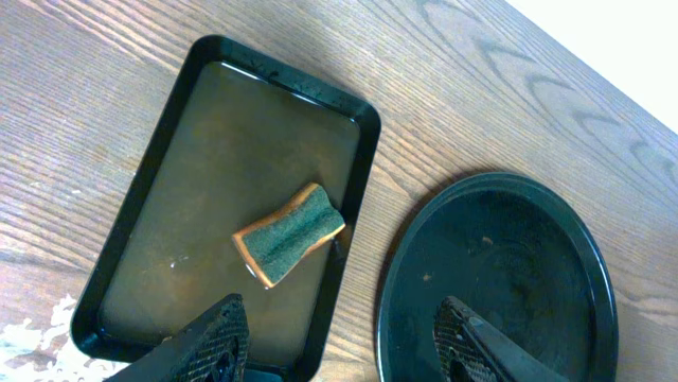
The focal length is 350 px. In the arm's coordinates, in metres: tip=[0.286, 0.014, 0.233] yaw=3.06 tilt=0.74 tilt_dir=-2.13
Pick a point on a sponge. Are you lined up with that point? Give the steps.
Sponge: pixel (290, 236)
Going straight down, the gripper lands at: (239, 272)
Error right in the picture ≈ 0.040 m
Error up in the picture ≈ 0.033 m
Picture right, in the arm's axes = (cos(yaw), sin(yaw)) = (cos(3.06), sin(3.06)) = (-0.997, 0.082)
Picture up, in the arm's axes = (-sin(yaw), cos(yaw)) = (-0.082, -0.997)
Move = error right × picture right + error up × picture up = 0.040 × (-0.997, 0.082) + 0.033 × (-0.082, -0.997) = (-0.043, -0.030) m
New position = tip + move = (0.286, 0.014) + (-0.043, -0.030) = (0.243, -0.016) m
Length of the move = √((-0.043)² + (-0.030)²) = 0.052 m
Lined up (within 0.02 m)? 0.052 ≥ 0.02, so no
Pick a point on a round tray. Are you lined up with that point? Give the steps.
Round tray: pixel (509, 264)
Going straight down, the gripper lands at: (239, 272)
Error right in the picture ≈ 0.324 m
Error up in the picture ≈ 0.006 m
Picture right, in the arm's axes = (cos(yaw), sin(yaw)) = (cos(3.06), sin(3.06)) = (-0.997, 0.082)
Picture up, in the arm's axes = (-sin(yaw), cos(yaw)) = (-0.082, -0.997)
Move = error right × picture right + error up × picture up = 0.324 × (-0.997, 0.082) + 0.006 × (-0.082, -0.997) = (-0.324, 0.021) m
New position = tip + move = (0.286, 0.014) + (-0.324, 0.021) = (-0.038, 0.035) m
Length of the move = √((-0.324)² + 0.021²) = 0.325 m
Lined up (within 0.02 m)? 0.325 ≥ 0.02, so no
